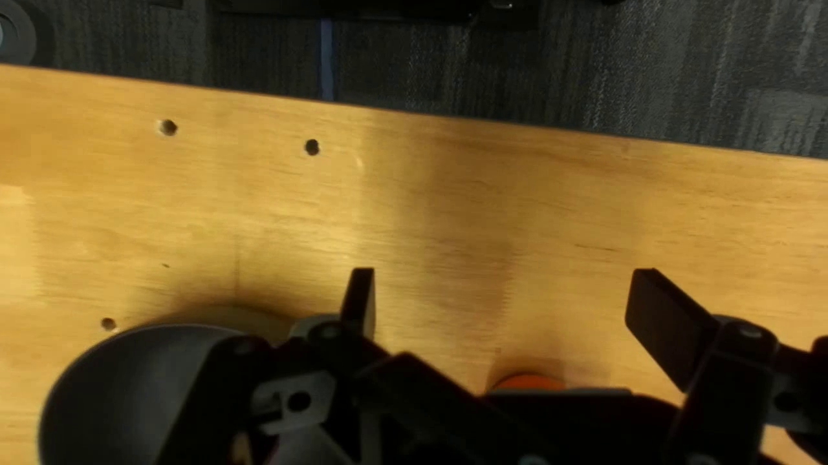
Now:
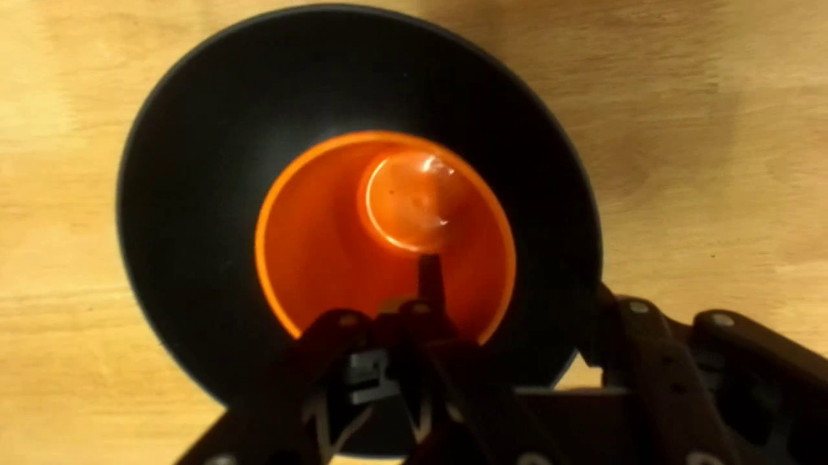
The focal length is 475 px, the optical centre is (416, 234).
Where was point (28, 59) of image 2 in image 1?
[13, 241]
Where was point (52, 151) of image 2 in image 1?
[13, 306]
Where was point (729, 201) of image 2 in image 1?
hidden
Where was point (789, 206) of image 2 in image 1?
hidden
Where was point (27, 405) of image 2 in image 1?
out of view
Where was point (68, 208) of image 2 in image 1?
[14, 349]
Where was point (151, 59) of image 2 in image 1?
[119, 262]
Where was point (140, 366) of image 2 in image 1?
out of view
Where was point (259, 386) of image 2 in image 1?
on the gripper
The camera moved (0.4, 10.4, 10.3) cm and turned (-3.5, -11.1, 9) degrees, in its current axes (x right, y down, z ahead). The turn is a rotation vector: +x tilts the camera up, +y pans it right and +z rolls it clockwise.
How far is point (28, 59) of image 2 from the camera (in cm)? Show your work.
Same point in image 1: (13, 241)
Lens distortion: small
Corrected for the turn = (13, 241) rotated by (3.5, 11.1, -9) degrees = (154, 261)
Parallax in y = 261 − 59 = 202 px
Pixels from centre = 261 − 234 = 27 px
Depth = (focal length × move down − pixels from centre × move ahead) / parallax = (475 × 10.4 − 27 × 10.3) / 202 = (4940 − 278.1) / 202 = 4661.9 / 202 = 23.1 cm
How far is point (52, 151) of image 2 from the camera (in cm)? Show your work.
Same point in image 1: (13, 306)
Lens distortion: small
Corrected for the turn = (13, 306) rotated by (3.5, 11.1, -9) degrees = (164, 317)
Parallax in y = 317 − 151 = 166 px
Pixels from centre = 317 − 234 = 83 px
Depth = (focal length × move down − pixels from centre × move ahead) / parallax = (475 × 10.4 − 83 × 10.3) / 166 = (4940 − 854.9) / 166 = 4085.1 / 166 = 24.6 cm
